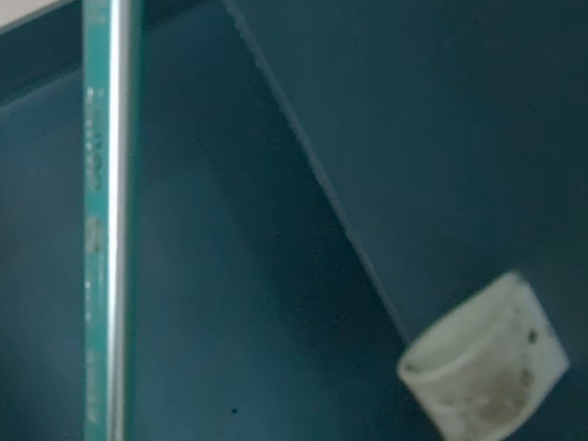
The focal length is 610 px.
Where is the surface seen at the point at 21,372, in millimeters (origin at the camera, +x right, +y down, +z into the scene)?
(-84, 45, 175)

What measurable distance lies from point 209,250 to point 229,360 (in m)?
0.034

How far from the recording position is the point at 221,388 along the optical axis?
199mm

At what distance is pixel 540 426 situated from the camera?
0.398ft

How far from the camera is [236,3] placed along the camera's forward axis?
131mm

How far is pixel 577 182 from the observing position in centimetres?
9.1

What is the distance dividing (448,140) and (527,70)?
0.72 inches

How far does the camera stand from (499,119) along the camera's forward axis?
0.311 feet

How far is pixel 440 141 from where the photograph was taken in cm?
10.6

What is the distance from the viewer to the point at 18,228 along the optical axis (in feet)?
0.582

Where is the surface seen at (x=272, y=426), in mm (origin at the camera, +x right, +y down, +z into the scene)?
(-9, 62, 204)

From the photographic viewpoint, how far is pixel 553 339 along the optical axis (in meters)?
0.107

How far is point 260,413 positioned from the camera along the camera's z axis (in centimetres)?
20.3

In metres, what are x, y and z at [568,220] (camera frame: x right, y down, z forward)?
(0.033, 0.000, 0.095)
